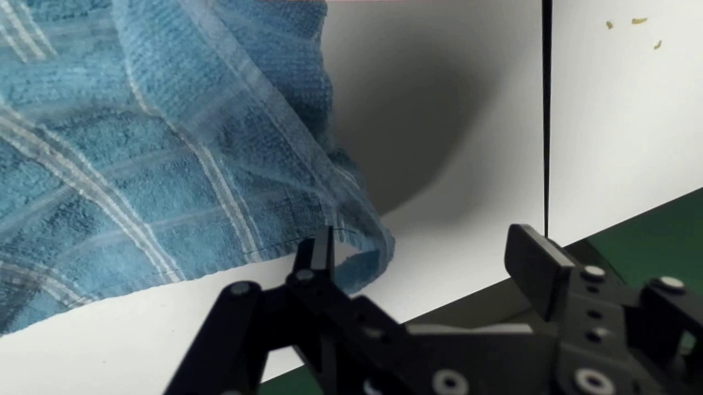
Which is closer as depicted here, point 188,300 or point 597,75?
point 597,75

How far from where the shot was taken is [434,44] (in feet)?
0.645

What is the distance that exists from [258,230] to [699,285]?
753 mm

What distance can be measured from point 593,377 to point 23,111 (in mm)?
189

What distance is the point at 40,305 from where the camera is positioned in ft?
0.743

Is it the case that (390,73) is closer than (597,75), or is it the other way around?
(390,73)

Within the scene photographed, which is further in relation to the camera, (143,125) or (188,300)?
(188,300)

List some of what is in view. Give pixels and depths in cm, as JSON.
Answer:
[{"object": "cloth", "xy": [220, 137], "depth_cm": 14.0}]

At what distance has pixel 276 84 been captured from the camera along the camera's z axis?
0.131 metres

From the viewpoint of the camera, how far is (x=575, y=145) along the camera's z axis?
0.883 feet

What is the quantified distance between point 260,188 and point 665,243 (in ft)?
2.557

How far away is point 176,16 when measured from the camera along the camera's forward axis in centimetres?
12.1

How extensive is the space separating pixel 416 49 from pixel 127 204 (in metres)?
0.177

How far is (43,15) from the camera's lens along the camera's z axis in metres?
0.146

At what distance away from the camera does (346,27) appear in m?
0.181

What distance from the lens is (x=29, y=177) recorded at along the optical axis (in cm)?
16.3

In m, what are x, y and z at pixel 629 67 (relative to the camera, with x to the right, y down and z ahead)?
(0.178, -0.081, 0.236)

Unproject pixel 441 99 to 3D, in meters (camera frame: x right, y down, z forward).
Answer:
(0.055, -0.057, 0.218)
